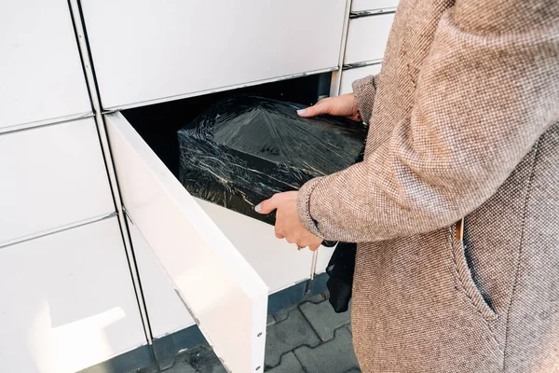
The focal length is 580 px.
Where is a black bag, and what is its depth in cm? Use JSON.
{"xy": [262, 152], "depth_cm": 100.6}
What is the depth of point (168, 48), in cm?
103.1
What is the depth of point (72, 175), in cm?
107.3
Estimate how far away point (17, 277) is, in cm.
112.2
